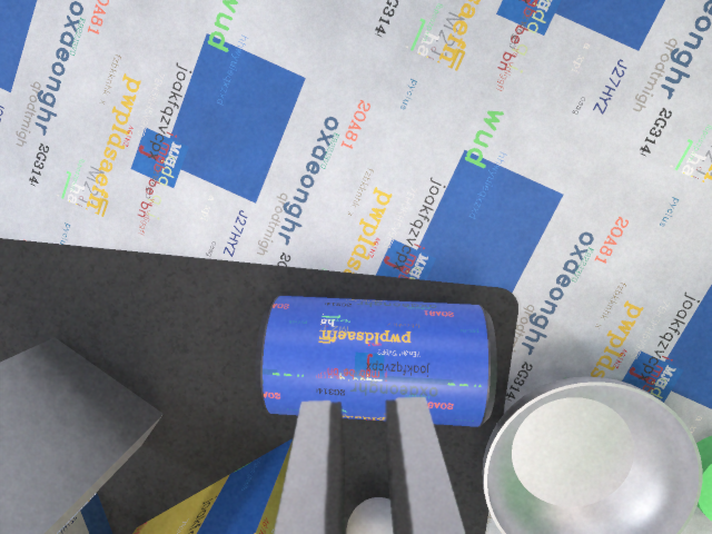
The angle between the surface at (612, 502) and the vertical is 60 degrees.
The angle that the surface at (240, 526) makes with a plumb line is 0 degrees.
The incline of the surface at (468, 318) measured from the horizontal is 66 degrees.
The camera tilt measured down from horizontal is 79 degrees.
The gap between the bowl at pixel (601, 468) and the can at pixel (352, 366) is 0.014 metres.
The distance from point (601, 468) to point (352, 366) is 0.186 metres.
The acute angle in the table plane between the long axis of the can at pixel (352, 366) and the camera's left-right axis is 2 degrees.
